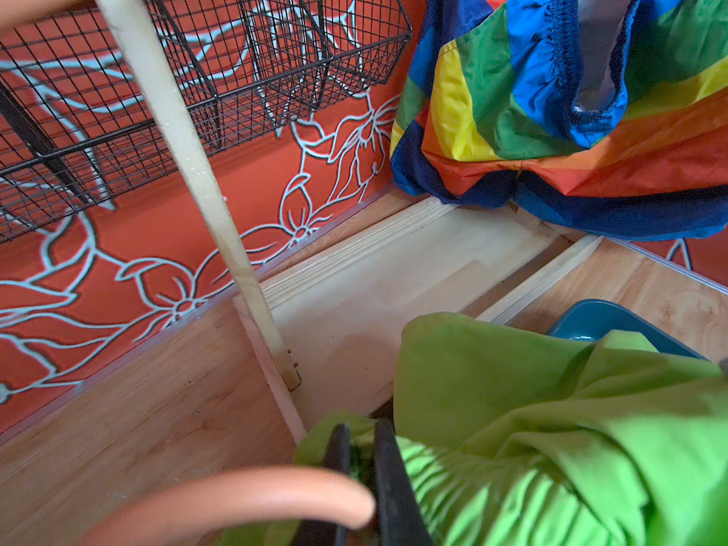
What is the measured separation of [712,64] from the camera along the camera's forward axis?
286mm

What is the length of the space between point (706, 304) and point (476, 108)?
0.450 m

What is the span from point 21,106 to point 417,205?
1.619ft

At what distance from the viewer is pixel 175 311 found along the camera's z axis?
0.482 meters

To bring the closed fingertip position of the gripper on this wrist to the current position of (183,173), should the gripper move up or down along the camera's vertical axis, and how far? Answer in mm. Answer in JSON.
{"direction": "up", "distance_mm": 102}

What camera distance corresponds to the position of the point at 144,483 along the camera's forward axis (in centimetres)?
34.3

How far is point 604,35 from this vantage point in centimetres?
32.9

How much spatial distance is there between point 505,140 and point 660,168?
171 mm

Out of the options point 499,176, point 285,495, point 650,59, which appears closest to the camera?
point 285,495

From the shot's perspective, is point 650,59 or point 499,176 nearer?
point 650,59

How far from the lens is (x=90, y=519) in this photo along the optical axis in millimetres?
323

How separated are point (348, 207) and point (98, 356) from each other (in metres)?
0.472

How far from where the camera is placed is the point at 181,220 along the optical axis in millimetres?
419

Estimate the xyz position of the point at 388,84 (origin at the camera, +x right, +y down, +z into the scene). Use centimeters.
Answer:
(4.6, -32.6, 55.5)

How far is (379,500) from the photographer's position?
0.219ft

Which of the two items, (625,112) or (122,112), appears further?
(625,112)

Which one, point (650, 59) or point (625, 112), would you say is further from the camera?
point (625, 112)

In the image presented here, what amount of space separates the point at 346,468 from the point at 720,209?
0.520 m

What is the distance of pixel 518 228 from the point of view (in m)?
0.573

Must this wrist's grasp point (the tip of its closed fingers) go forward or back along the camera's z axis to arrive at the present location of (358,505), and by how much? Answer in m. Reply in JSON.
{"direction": "back", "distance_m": 0.032}

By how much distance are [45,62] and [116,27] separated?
23.2cm

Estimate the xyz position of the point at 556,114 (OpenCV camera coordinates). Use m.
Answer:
(0.239, -0.186, 0.379)

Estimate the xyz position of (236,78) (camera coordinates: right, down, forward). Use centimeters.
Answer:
(-15.6, -22.3, 36.5)

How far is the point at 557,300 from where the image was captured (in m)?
0.479

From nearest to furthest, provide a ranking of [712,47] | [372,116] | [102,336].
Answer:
[712,47] < [102,336] < [372,116]

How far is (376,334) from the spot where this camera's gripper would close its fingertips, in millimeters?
351

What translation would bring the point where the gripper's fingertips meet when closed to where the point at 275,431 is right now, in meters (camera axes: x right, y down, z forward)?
(-0.106, 0.130, 0.276)
